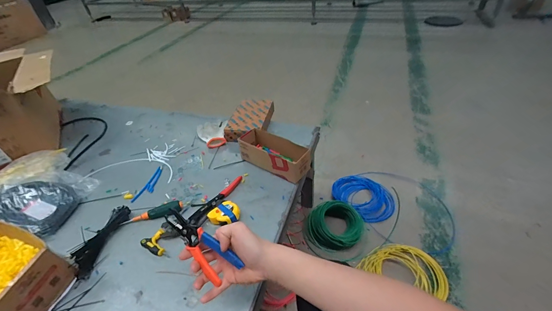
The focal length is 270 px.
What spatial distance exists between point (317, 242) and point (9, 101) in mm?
1230

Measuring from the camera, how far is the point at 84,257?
26.43 inches

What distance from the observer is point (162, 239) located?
0.70m

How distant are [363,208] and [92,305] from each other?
41.76 inches

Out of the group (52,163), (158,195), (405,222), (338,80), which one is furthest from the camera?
(338,80)

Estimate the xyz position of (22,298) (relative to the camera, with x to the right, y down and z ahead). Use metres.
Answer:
(-0.501, 0.283, 0.531)

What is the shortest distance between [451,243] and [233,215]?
995 millimetres

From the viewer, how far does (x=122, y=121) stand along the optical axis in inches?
47.13

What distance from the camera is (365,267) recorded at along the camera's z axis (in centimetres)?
101.6

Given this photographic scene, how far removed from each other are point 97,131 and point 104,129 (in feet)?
0.10

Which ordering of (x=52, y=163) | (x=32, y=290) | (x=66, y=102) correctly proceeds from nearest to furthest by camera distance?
(x=32, y=290)
(x=52, y=163)
(x=66, y=102)

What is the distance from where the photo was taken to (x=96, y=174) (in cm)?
92.9

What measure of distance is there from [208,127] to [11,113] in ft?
2.18

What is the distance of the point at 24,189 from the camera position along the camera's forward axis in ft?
2.56

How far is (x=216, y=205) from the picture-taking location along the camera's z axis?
2.478 feet

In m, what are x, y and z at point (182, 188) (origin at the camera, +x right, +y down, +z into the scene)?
(-0.295, 0.104, 0.846)

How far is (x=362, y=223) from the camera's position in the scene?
117.8 centimetres

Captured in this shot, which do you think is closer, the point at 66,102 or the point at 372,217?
the point at 372,217

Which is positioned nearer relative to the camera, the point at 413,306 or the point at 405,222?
the point at 413,306

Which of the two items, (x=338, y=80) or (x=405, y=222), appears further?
(x=338, y=80)

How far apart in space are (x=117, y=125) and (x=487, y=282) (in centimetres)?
161.9

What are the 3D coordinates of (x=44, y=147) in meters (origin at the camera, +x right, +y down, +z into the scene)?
(-0.902, -0.032, 1.048)

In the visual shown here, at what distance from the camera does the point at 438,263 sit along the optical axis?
1.06m
